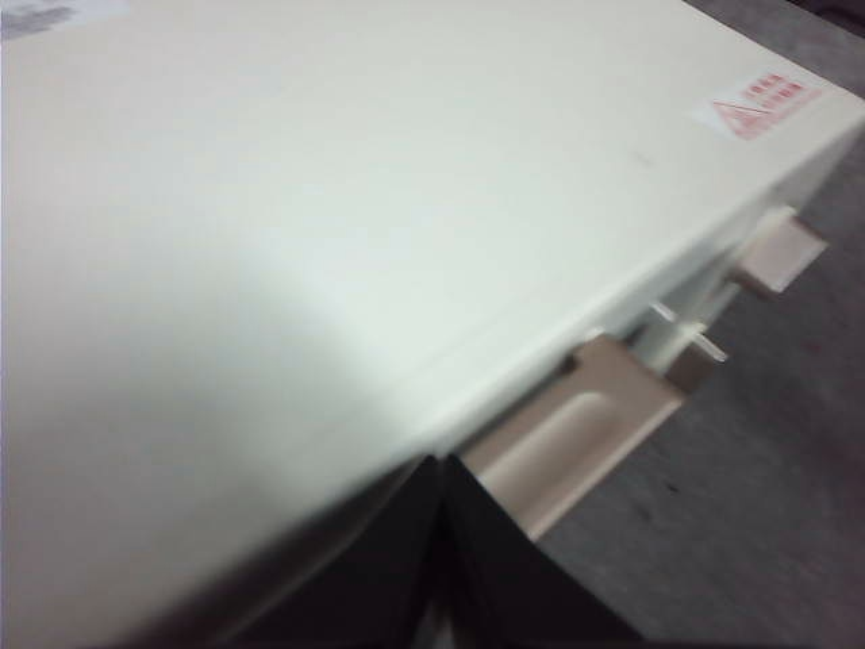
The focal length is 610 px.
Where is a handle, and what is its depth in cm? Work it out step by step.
Position in the image: (575, 438)
Edge pixels: (539, 394), (609, 471)
Span in the image = √((609 - 539)² + (471 - 394)²) = 104 px
Actual span ≈ 2.3 cm
Depth = focal length · actual span / span in the image = 610 · 2.3 / 104 = 13.5 cm
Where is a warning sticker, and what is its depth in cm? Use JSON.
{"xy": [757, 104], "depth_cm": 19.9}
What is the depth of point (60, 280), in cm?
13.2
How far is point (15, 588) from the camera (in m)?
0.10
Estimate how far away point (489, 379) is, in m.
0.13
